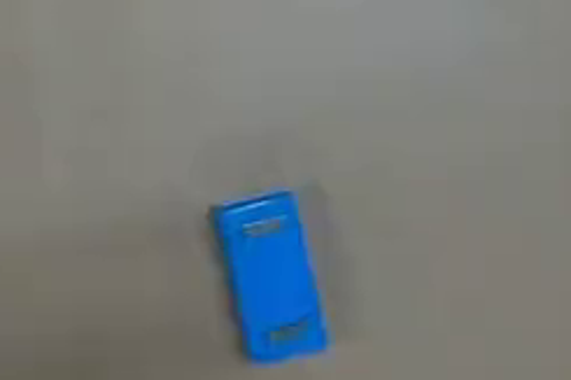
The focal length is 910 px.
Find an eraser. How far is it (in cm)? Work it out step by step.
Location: (269, 278)
Edges: (251, 196), (289, 357)
Span in the image = √((289 - 251)² + (357 - 196)²) = 165 px
Physical span ≈ 11.0 cm
Distance from the camera = focal length × physical span / span in the image = 910 × 11.0 / 165 = 60.7 cm
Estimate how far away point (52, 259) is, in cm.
62.5
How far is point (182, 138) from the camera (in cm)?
62.6
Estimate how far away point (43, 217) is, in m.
0.625
